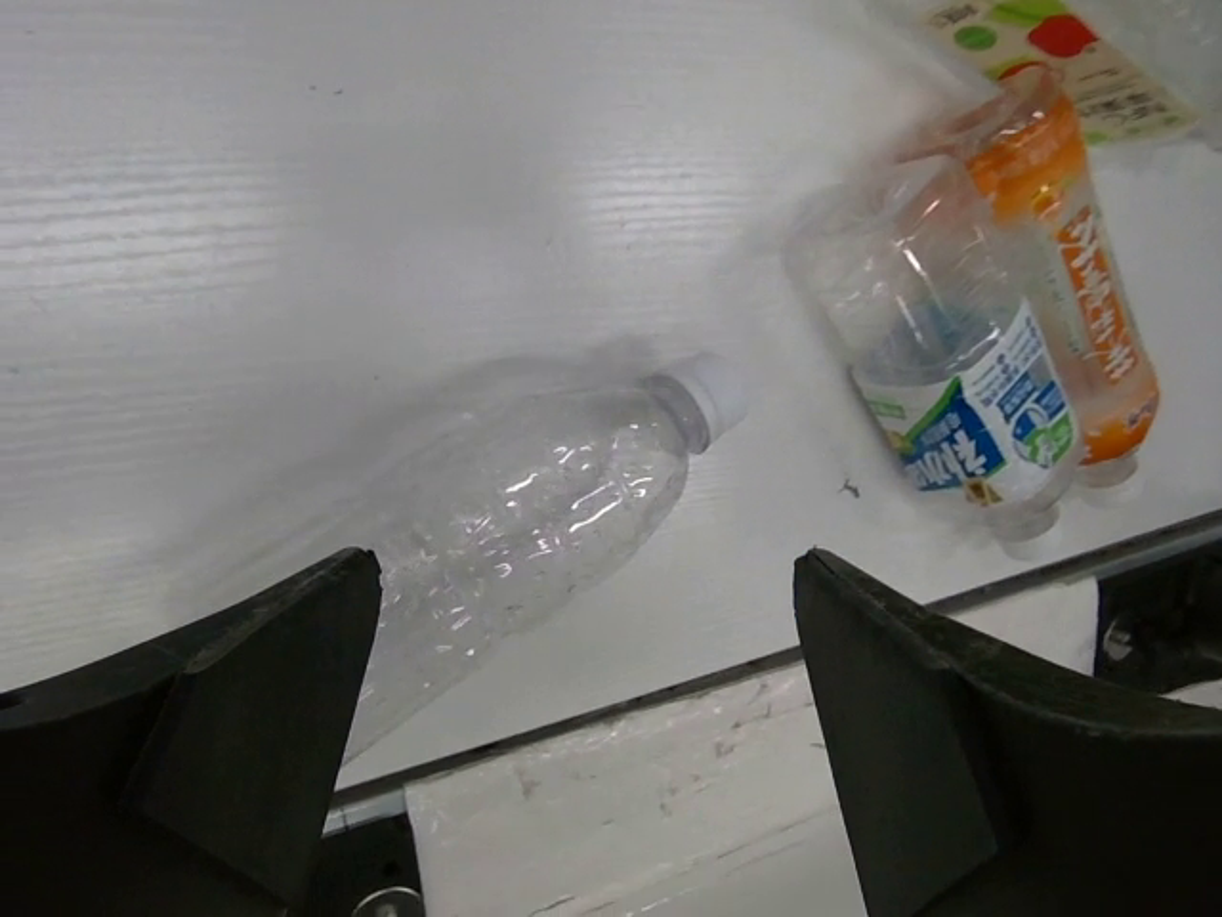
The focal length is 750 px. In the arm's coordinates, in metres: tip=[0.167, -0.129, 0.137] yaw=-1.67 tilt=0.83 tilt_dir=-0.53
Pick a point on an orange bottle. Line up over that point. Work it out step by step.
Orange bottle: pixel (1020, 144)
Spot straight below the gripper: (447, 463)
Offset right in the picture ≈ 0.210 m
Offset up in the picture ≈ 0.117 m
Picture right, in the arm's axes = (cos(yaw), sin(yaw)) = (cos(-1.67), sin(-1.67)) = (-0.099, -0.995)
Picture up, in the arm's axes = (-sin(yaw), cos(yaw)) = (0.995, -0.099)
Move = offset right × picture right + offset up × picture up = 0.210 × (-0.099, -0.995) + 0.117 × (0.995, -0.099) = (0.096, -0.221) m
Target = tip + move = (0.167, -0.129) + (0.096, -0.221) = (0.263, -0.350) m
Distance to move = √(0.096² + (-0.221)²) = 0.241 m
Lined up before the move (within 0.02 m)? 0.241 ≥ 0.02, so no
